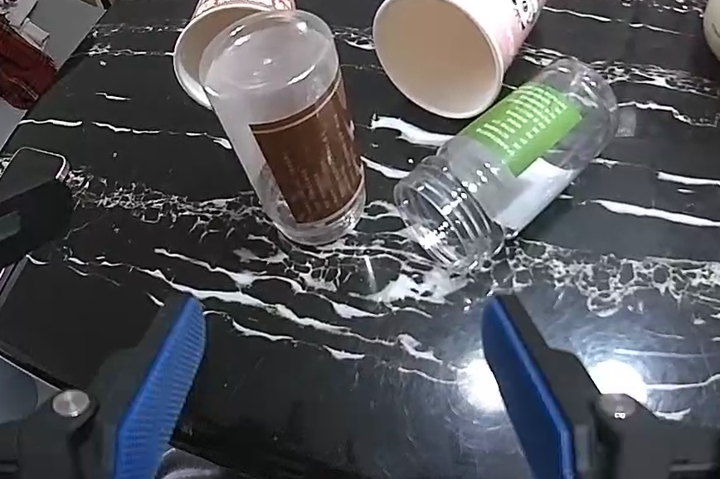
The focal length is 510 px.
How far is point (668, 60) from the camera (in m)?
0.331
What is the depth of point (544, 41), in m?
0.362
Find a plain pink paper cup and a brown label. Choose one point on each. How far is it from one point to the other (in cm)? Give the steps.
Plain pink paper cup: pixel (449, 39), depth ≈ 29.0 cm
Brown label: pixel (310, 151), depth ≈ 22.5 cm
Offset in the image plane ≈ 10.3 cm
Depth offset = 29.0 − 22.5 = 6.5 cm
Distance = √(offset in the image plane² + depth offset²) = √(10.3² + 6.5²) = 12.2 cm
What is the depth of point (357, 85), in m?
0.363
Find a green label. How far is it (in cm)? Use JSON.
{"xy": [532, 118], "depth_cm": 24.2}
